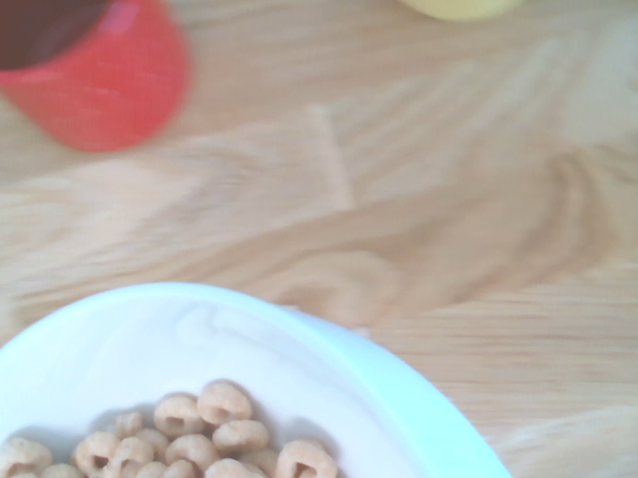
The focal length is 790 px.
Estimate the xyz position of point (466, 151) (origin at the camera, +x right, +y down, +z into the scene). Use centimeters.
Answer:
(6.1, -3.6, 32.8)

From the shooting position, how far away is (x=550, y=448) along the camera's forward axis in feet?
0.967

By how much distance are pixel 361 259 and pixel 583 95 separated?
0.114 m

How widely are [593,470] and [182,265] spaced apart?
177mm

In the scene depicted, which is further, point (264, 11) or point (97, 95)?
point (264, 11)

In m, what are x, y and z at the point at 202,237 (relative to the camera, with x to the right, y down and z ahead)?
(-0.049, -0.001, 0.331)

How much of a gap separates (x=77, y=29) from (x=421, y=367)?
212mm

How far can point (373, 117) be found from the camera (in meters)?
0.336

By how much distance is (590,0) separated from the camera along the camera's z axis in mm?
338

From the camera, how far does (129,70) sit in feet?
1.003

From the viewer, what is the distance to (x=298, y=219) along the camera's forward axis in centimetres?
32.9

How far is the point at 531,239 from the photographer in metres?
0.316

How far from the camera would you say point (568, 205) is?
31.7 centimetres

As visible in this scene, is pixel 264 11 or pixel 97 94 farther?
pixel 264 11

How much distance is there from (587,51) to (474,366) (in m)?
0.140

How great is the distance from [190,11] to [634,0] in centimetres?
19.2

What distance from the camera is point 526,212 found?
0.319 m

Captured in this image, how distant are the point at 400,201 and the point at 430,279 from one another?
3.5cm

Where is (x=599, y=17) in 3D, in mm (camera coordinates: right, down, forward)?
(118, -93, 336)

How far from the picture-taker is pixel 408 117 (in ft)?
1.097
